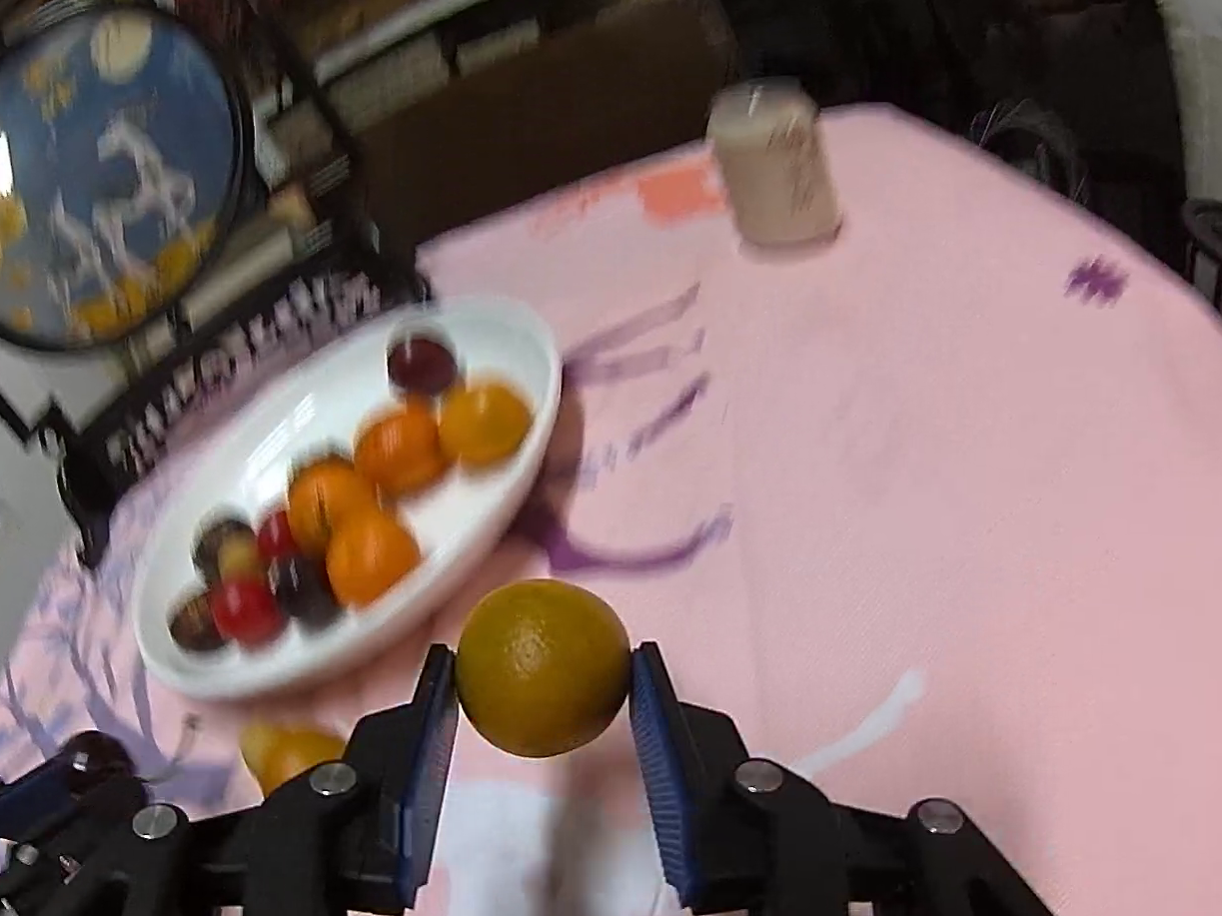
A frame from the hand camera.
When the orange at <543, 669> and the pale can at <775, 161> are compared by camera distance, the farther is the pale can.
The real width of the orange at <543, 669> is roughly 3.4 cm.
